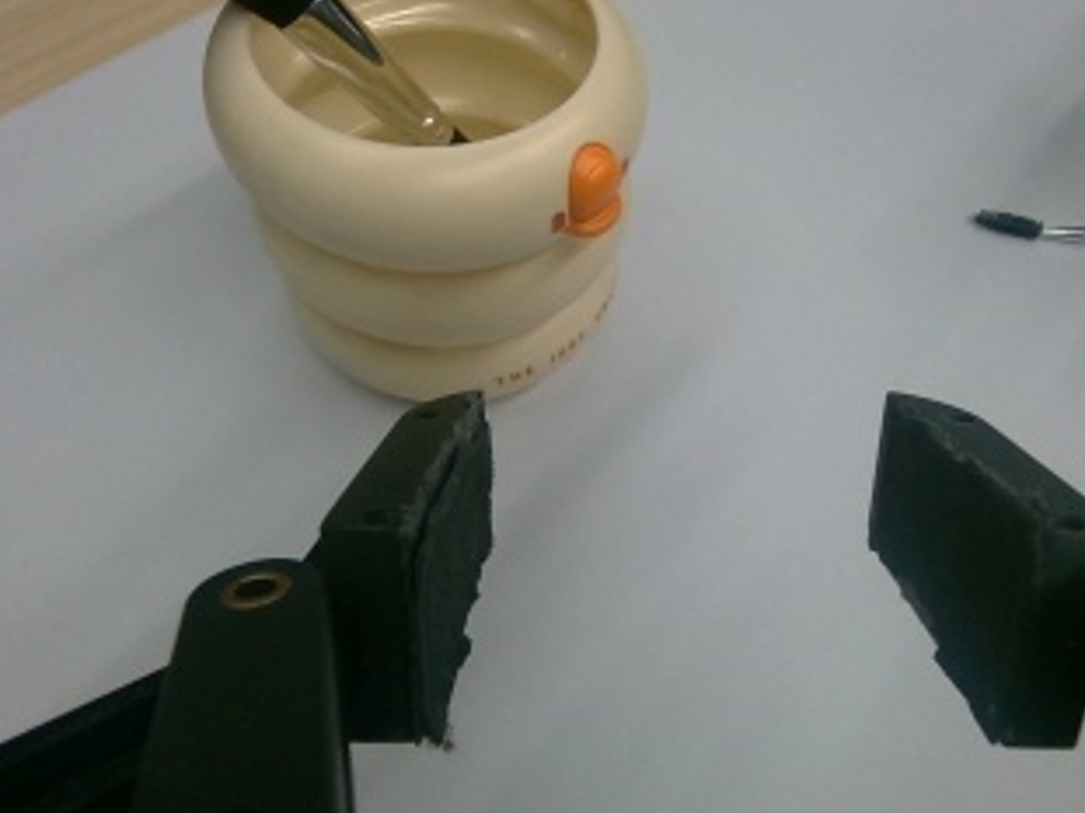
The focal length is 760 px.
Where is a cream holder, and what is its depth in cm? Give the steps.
Location: (434, 193)
Endpoints: (249, 191), (626, 191)
Span in pixels = 626 - 249 = 377 px
Physical span ≈ 8.1 cm
Depth = focal length * physical span / span in pixels = 760 * 8.1 / 377 = 16.3 cm
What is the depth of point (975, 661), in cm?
7.8
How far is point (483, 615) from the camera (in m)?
0.21
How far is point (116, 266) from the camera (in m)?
0.24
